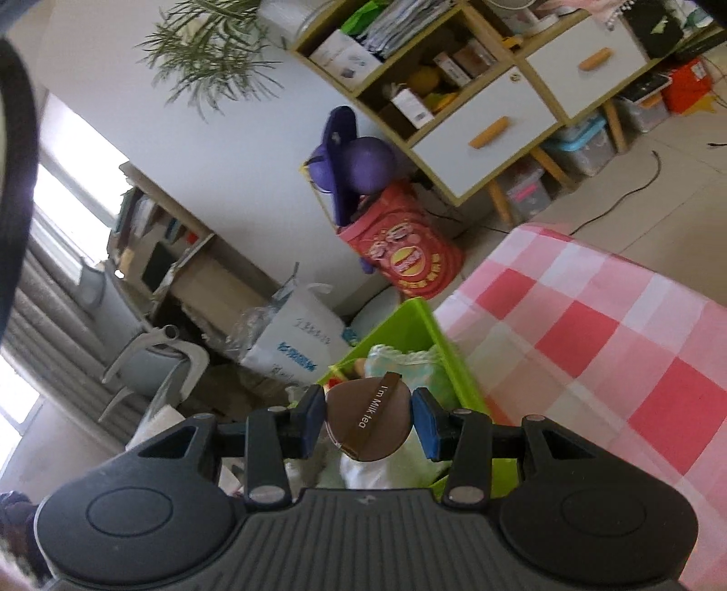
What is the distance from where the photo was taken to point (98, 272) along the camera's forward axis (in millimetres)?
1066

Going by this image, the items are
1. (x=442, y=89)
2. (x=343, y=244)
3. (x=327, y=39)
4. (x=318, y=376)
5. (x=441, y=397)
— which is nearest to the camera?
(x=441, y=397)

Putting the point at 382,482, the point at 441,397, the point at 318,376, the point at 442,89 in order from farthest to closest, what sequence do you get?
the point at 318,376 > the point at 442,89 > the point at 441,397 > the point at 382,482

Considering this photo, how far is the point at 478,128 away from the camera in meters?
0.708

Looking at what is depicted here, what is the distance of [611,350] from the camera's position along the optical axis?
0.192m

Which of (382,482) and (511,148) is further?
(511,148)

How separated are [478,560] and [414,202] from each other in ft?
3.378

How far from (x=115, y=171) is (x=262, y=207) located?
94.0 centimetres

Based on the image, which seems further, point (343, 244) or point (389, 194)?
point (343, 244)

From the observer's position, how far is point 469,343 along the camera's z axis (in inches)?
12.72

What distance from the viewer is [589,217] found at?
694 millimetres

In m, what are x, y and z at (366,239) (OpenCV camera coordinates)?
(0.002, -0.226, 0.977)

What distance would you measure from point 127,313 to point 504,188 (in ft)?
4.430

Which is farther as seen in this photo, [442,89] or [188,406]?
[188,406]

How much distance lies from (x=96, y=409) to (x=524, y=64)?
203.1 cm

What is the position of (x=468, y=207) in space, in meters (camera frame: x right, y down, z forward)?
(0.339, -0.360, 1.045)

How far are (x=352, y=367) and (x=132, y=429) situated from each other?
5.013ft

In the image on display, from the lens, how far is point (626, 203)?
60.8cm

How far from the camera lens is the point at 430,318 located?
0.285 meters

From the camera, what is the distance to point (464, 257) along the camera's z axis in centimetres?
103.0

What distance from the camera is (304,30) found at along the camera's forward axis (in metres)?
0.600

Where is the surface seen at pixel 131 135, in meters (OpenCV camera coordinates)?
(-0.964, -0.744, 0.995)

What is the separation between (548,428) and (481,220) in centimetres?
109.1
